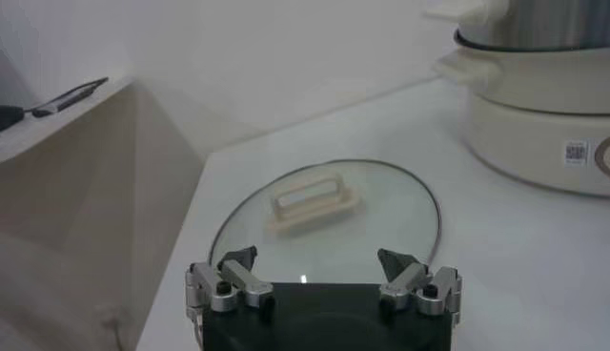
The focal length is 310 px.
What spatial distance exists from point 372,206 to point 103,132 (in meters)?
0.571

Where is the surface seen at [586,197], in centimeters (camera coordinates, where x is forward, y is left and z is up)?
(30.6, -27.7, -2.1)

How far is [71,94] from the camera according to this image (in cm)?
45.8

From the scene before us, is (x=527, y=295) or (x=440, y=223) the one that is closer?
(x=527, y=295)

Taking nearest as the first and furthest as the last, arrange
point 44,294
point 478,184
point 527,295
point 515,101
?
point 527,295 < point 515,101 < point 478,184 < point 44,294

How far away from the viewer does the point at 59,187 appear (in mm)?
685

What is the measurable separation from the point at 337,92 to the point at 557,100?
1.381ft

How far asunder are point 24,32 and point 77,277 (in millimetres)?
590

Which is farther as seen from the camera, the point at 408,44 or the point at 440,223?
the point at 408,44

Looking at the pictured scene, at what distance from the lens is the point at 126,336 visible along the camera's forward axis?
953 millimetres

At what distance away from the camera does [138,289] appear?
86.2 centimetres

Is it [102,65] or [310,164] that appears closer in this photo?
[310,164]

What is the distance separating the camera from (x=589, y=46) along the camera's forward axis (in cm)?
23.3

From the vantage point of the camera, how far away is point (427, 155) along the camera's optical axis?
17.36 inches

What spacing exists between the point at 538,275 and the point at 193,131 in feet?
2.017

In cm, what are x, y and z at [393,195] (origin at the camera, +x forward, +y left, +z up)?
(39.2, -10.8, -2.3)

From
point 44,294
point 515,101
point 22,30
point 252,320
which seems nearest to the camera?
point 252,320

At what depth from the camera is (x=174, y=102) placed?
62.4 cm

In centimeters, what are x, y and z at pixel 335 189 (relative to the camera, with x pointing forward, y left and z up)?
(36.5, -3.3, -1.4)

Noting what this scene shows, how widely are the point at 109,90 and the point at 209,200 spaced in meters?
0.245

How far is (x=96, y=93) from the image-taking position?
1.545 feet

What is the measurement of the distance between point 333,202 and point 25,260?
33.69 inches

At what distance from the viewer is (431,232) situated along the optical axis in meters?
0.327
